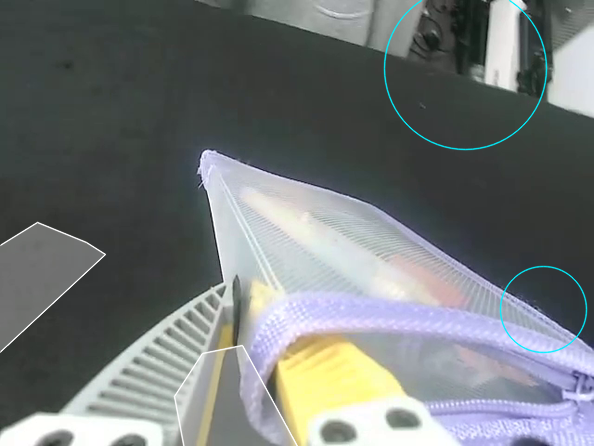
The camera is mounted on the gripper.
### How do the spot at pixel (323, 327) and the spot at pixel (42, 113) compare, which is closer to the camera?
spot at pixel (323, 327)

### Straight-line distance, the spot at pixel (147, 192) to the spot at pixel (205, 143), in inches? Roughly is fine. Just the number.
2

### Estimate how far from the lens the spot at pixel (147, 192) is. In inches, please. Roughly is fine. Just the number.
12

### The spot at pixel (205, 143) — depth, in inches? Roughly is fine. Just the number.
13

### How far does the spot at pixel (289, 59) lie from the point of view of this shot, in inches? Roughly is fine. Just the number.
14

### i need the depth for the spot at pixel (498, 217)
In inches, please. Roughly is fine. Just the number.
14

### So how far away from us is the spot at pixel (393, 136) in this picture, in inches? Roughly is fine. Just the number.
14

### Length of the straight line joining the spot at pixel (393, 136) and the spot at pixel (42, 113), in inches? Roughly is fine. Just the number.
11

